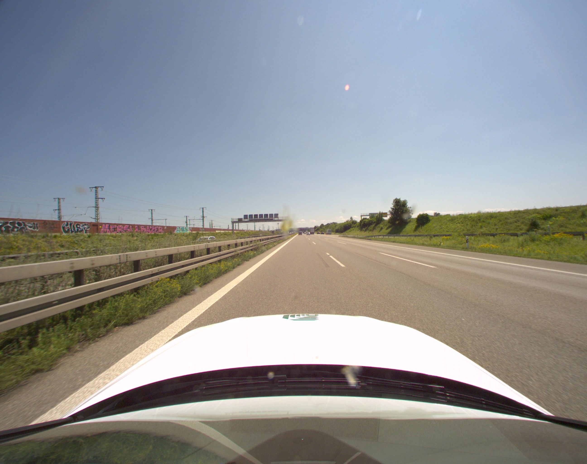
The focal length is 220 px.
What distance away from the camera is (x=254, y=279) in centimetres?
711

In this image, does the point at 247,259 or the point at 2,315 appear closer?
the point at 2,315

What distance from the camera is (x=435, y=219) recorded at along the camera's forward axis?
5135 cm

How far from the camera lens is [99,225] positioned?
1620 inches

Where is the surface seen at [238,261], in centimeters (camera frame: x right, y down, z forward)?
(-278, 144, 1034)

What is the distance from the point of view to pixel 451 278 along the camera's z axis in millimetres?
6851

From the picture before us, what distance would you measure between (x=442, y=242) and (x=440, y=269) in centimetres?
1465

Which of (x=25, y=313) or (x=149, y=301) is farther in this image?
(x=149, y=301)

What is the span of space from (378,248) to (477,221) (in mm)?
31143

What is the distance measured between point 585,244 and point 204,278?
21712 mm

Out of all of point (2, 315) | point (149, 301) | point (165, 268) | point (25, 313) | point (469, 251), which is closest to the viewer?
point (2, 315)

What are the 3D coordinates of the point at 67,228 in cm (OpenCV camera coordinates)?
(-3720, -35, 3556)

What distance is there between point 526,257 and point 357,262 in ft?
32.0

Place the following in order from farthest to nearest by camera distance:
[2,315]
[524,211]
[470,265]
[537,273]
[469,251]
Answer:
[524,211]
[469,251]
[470,265]
[537,273]
[2,315]

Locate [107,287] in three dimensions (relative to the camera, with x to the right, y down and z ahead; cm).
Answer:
(-343, 101, 397)

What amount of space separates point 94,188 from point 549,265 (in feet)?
235

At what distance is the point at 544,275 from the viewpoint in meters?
7.22

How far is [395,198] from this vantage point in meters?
63.8

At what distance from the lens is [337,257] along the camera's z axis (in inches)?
511

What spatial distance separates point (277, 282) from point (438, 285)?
4533 mm

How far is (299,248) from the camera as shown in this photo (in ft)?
68.5

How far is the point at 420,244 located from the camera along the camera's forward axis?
75.6ft

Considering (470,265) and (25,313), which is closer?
(25,313)
